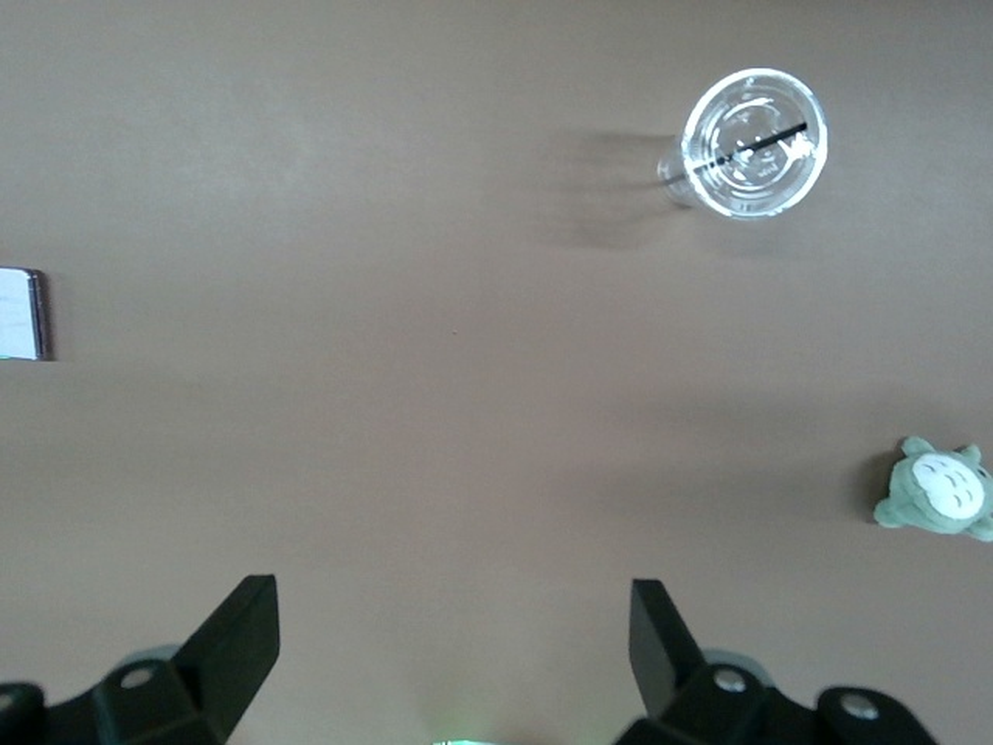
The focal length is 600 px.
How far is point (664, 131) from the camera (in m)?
0.54
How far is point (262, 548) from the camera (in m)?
0.62
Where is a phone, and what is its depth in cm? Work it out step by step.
Pixel: (22, 286)
Endpoints: (24, 269), (24, 359)
Apparent size = 359 - 269 = 90 px
Actual size ≈ 8.4 cm
Depth = focal length * actual size / apparent size = 600 * 8.4 / 90 = 56.0 cm
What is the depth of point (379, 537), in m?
0.62
